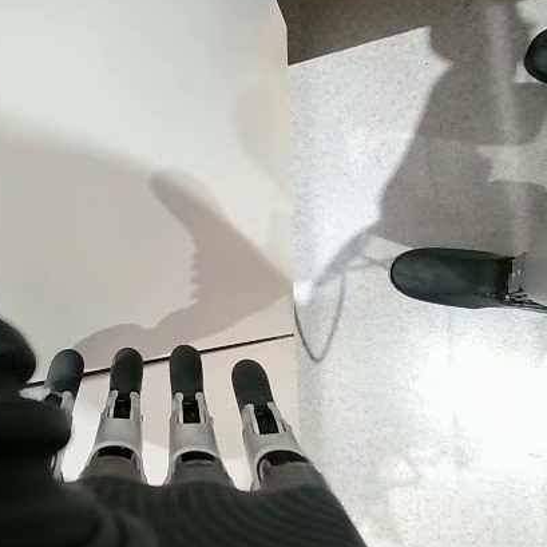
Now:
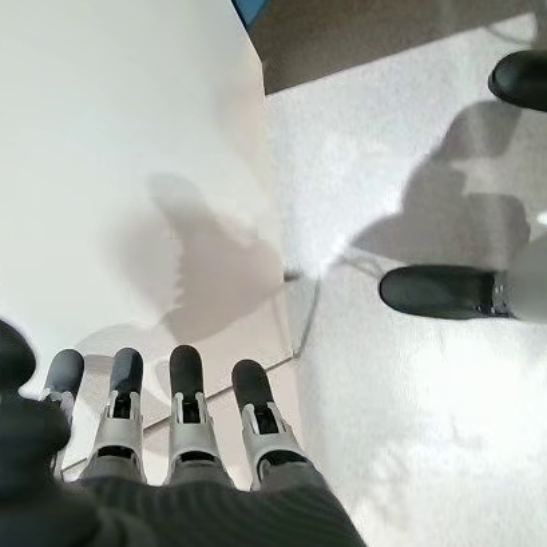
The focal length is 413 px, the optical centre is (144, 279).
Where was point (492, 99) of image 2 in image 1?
[527, 77]
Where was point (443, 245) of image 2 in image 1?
[461, 229]
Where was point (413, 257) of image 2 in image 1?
[429, 240]
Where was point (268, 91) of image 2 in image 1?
[291, 60]
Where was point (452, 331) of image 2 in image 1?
[463, 319]
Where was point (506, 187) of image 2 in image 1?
[533, 171]
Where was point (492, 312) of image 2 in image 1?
[507, 299]
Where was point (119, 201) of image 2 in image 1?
[111, 131]
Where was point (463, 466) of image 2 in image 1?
[460, 457]
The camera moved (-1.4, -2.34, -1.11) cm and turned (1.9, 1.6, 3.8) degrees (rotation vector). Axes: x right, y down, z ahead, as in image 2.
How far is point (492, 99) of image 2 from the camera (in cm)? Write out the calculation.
In image 1: (527, 77)
Lens distortion: too large to triangulate
Depth by eye ≈ 51.7 cm
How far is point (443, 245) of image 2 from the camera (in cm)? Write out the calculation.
In image 1: (461, 229)
Lens distortion: too large to triangulate
Depth by eye ≈ 52.1 cm
